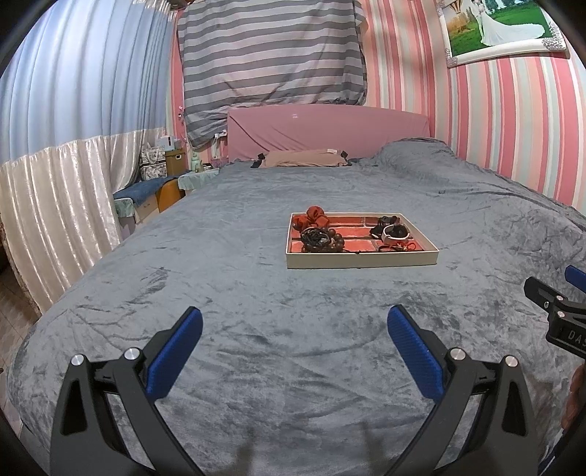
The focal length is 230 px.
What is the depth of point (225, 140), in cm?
199.2
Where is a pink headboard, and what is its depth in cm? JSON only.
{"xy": [325, 128], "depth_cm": 185.2}
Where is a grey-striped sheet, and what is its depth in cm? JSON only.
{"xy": [271, 55], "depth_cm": 153.8}
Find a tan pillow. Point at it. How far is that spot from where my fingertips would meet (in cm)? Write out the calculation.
Where the fingertips would meet: pixel (293, 299), depth ≈ 13.1 cm
Tan pillow: pixel (303, 157), depth ≈ 177.1 cm
Ahead = object depth − fingertip depth = 177.1 − 13.1 = 164.0 cm
Right of the fingertips ≈ 8.2 cm
Down from the fingertips ≈ -71.2 cm
Distance = √(ahead² + right² + down²) = √(164.0² + 8.2² + (-71.2)²) = 179.0 cm
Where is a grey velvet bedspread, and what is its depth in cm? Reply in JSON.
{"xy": [256, 366], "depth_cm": 24.5}
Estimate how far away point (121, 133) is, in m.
1.345
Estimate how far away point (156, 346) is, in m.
0.064
